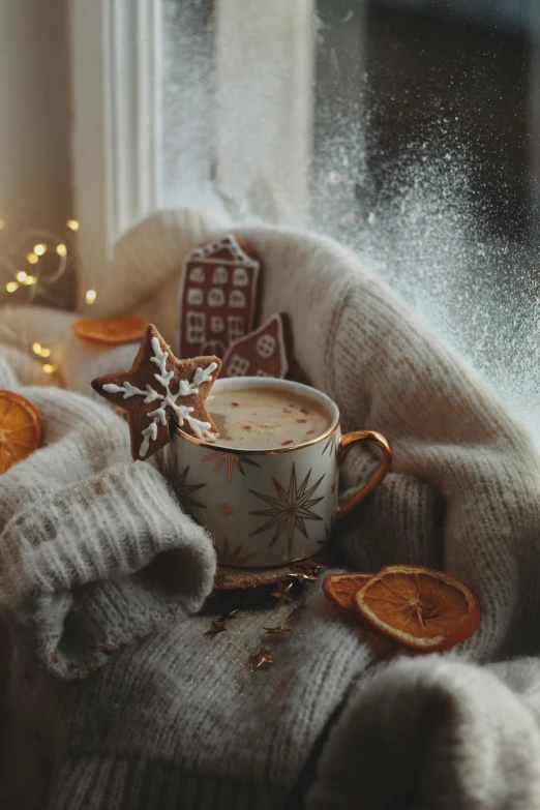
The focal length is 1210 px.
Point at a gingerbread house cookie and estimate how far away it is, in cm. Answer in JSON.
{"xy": [217, 297], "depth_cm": 81.3}
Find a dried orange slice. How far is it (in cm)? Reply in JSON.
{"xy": [418, 606], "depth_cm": 58.9}
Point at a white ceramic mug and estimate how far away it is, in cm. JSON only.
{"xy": [269, 486], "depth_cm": 61.7}
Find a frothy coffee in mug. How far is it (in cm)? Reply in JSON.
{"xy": [266, 418], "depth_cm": 65.1}
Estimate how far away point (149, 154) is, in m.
0.981
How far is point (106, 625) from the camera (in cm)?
58.1
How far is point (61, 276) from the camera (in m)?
1.031
